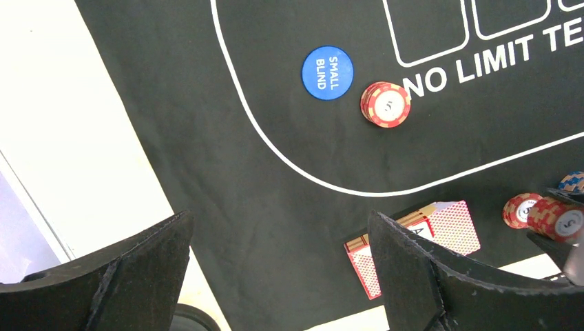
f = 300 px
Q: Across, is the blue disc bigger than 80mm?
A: no
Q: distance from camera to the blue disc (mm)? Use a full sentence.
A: Seen from the camera, the blue disc lies at a depth of 275mm.
